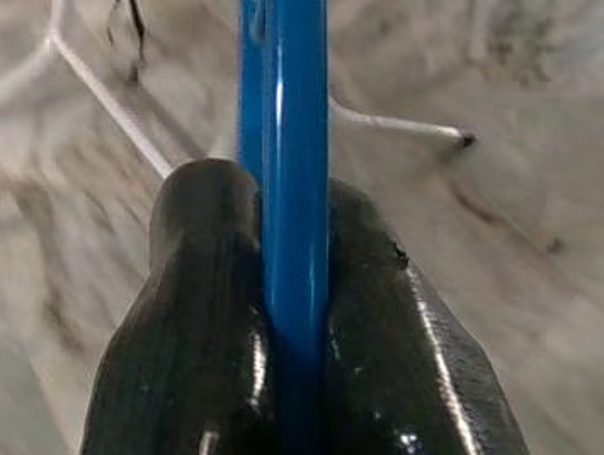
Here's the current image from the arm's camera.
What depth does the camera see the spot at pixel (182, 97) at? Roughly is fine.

103 centimetres

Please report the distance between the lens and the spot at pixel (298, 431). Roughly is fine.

7 centimetres

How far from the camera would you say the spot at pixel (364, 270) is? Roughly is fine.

7 centimetres

